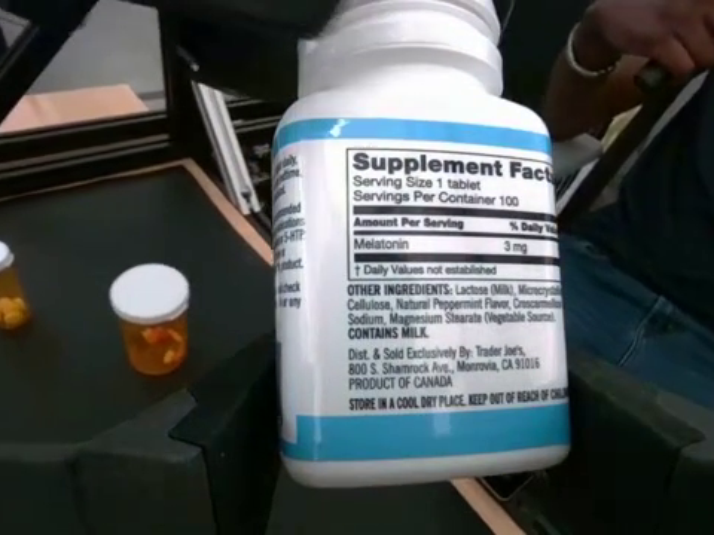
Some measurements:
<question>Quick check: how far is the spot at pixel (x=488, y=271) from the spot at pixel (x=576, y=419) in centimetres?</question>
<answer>3.0 cm</answer>
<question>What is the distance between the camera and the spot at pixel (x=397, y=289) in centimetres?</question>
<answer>7.5 cm</answer>
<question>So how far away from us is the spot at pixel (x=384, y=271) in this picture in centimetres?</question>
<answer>7.5 cm</answer>
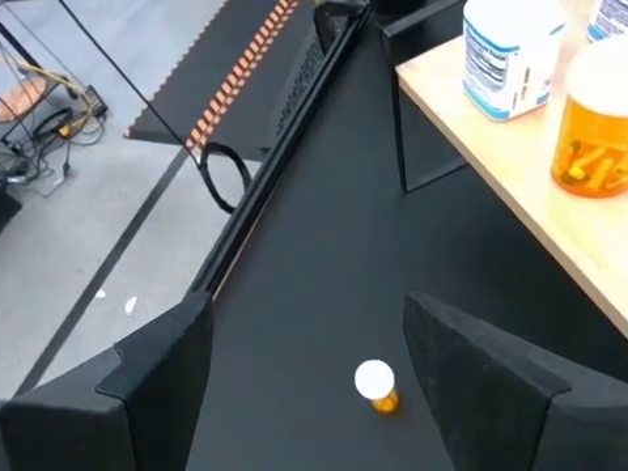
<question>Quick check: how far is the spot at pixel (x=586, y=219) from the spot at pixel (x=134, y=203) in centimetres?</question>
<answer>194.5 cm</answer>
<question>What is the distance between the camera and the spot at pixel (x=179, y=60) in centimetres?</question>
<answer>243.9 cm</answer>
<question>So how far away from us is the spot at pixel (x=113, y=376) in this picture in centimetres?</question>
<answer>6.2 cm</answer>
